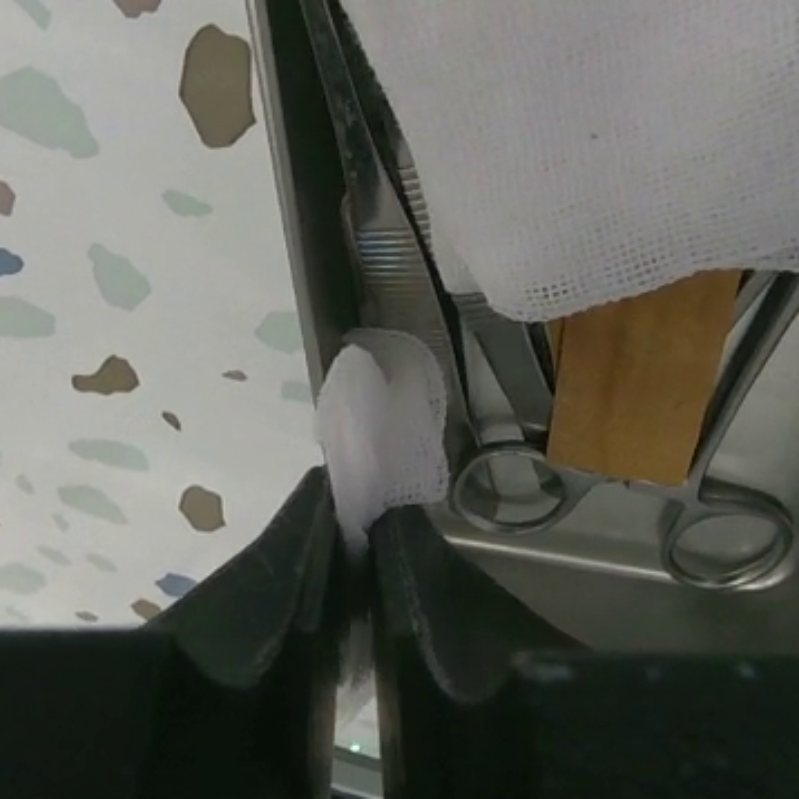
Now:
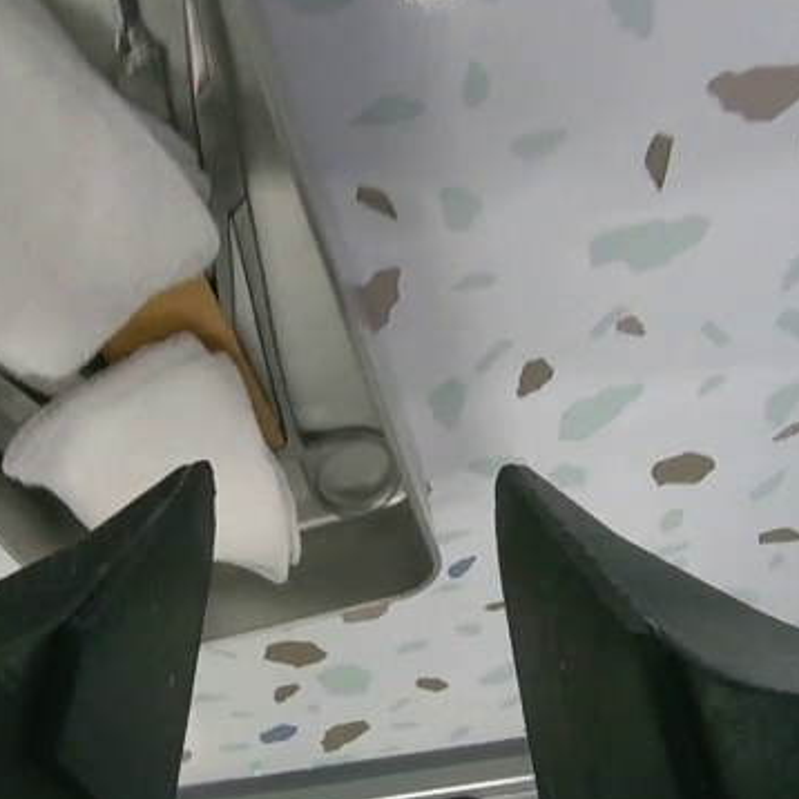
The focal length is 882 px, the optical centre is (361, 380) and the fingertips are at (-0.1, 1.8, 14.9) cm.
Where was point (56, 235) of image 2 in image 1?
[635, 143]
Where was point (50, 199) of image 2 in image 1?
[660, 91]
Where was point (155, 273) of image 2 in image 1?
[719, 245]
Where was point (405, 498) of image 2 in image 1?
[770, 586]
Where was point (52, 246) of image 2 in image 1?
[625, 157]
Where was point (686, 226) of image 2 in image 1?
out of view
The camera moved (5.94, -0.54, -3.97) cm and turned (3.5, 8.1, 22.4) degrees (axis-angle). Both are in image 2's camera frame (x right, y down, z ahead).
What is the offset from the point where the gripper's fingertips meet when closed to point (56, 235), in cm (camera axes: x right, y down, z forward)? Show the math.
In image 1: (635, 143)
Lens distortion: small
Corrected for the turn = (635, 143) rotated by (-3.5, -8.1, -22.4) degrees = (408, 145)
Disparity in x = 408 - 56 = 352 px
Pixels from centre = 408 - 361 = 47 px
Depth = (focal length * move right - pixels from centre * move ahead) / disparity = (882 * 5.94 - 47 * (-3.97)) / 352 = (5239.08 - (-186.59)) / 352 = 5425.67 / 352 = 15.4 cm
Right of the camera = (x - centre x) * depth / focal length = (56 - 361) * 15.4 / 882 = -5.3 cm
Down from the camera = (y - centre y) * depth / focal length = (235 - 380) * 15.4 / 882 = -2.5 cm
Offset = (right, down, depth) - fingertips = (-5.3, -2.5, 15.4) - (-0.1, 1.8, 14.9) = (-5.2, -4.3, 0.5) cm
Would the fingertips close on that exact spot? no
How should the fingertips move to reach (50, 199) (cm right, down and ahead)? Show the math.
In image 1: (660, 91)
Lens distortion: small
Corrected for the turn = (660, 91) rotated by (-3.5, -8.1, -22.4) degrees = (411, 92)
Disparity in x = 411 - 50 = 361 px
Pixels from centre = 411 - 361 = 50 px
Depth = (focal length * move right - pixels from centre * move ahead) / disparity = (882 * 5.94 - 50 * (-3.97)) / 361 = (5239.08 - (-198.5)) / 361 = 5437.58 / 361 = 15.1 cm
Right of the camera = (x - centre x) * depth / focal length = (50 - 361) * 15.1 / 882 = -5.3 cm
Down from the camera = (y - centre y) * depth / focal length = (199 - 380) * 15.1 / 882 = -3.1 cm
Offset = (right, down, depth) - fingertips = (-5.3, -3.1, 15.1) - (-0.1, 1.8, 14.9) = (-5.2, -4.9, 0.2) cm
Would the fingertips close on that exact spot? no
